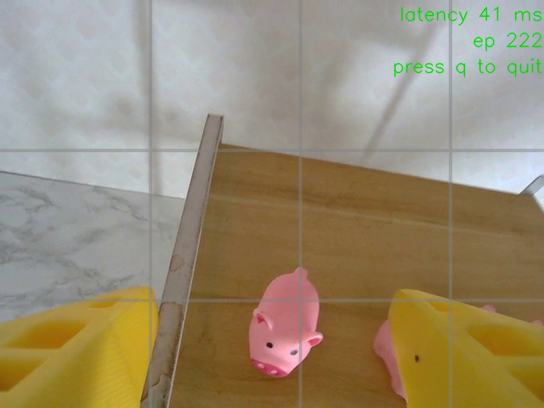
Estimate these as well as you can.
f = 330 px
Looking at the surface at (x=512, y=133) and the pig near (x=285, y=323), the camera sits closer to the pig near (x=285, y=323).
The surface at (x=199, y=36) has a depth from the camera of 406 mm.
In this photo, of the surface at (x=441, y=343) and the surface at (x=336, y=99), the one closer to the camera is the surface at (x=441, y=343).
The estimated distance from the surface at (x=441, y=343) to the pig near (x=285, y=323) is 91 mm.
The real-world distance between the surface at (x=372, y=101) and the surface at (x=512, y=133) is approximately 230 mm.
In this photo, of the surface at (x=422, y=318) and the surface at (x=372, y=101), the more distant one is the surface at (x=372, y=101).
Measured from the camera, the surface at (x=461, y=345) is 62 mm away.
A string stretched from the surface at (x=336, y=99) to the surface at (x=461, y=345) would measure 443 mm.
